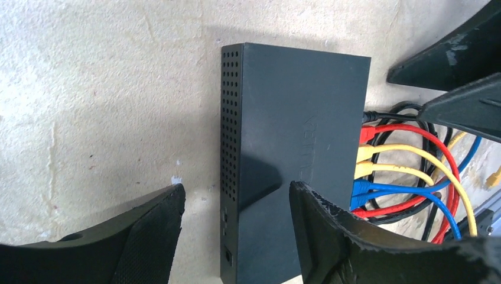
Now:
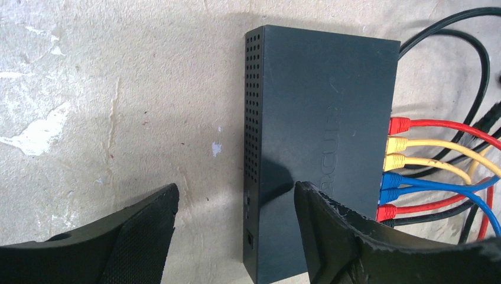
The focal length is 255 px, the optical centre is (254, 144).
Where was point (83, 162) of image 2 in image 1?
[19, 218]
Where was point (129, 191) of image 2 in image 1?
hidden
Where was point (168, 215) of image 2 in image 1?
on the gripper
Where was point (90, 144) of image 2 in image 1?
[26, 197]
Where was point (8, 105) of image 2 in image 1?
out of view
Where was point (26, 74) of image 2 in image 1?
out of view
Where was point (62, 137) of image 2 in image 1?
out of view
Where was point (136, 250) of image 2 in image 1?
on the gripper
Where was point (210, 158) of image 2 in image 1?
hidden
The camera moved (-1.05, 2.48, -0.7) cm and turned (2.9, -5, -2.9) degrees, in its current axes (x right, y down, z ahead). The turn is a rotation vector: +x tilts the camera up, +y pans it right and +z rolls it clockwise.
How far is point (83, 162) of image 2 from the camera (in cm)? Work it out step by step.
In image 1: (19, 218)
Lens distortion: small
Corrected for the turn = (19, 218) rotated by (-2.9, 5, 2.9) degrees = (51, 215)
Shift in y = 215 − 162 = 53 px
Pixels from centre = 215 − 144 = 71 px
Depth = (focal length × move down − pixels from centre × move ahead) / shift = (255 × 2.48 − 71 × (-0.7)) / 53 = (632.4 − (-49.7)) / 53 = 682.1 / 53 = 12.9 cm
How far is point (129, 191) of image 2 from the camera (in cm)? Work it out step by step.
In image 1: hidden, so can't triangulate
Depth by eye ≈ 14.0 cm
